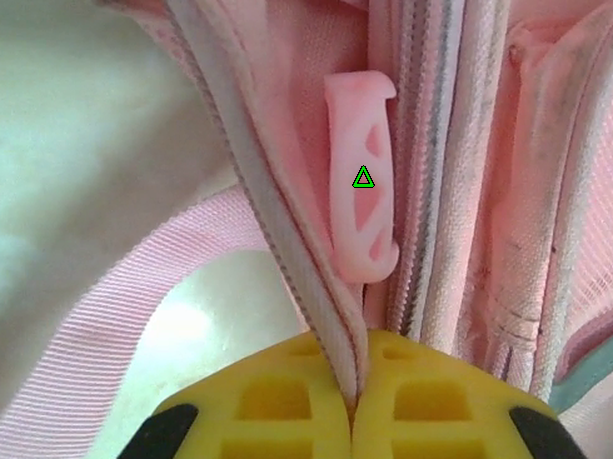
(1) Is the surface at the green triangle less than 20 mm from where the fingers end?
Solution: no
